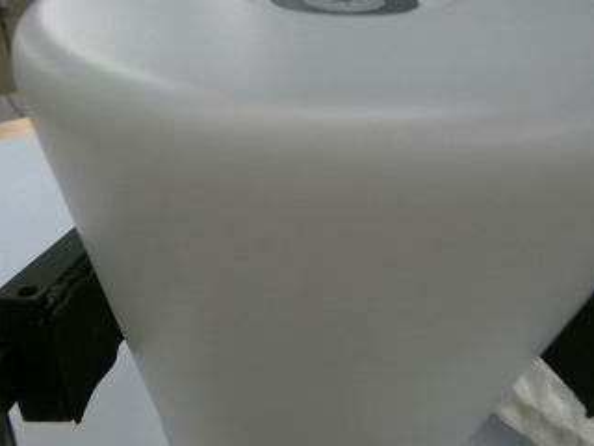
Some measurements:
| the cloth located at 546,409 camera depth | 16.1 cm |
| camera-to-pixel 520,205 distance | 4.0 cm |
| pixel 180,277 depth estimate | 4.8 cm |
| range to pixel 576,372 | 7.8 cm |
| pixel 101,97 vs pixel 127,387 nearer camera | pixel 101,97 |
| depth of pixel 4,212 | 25.8 cm |
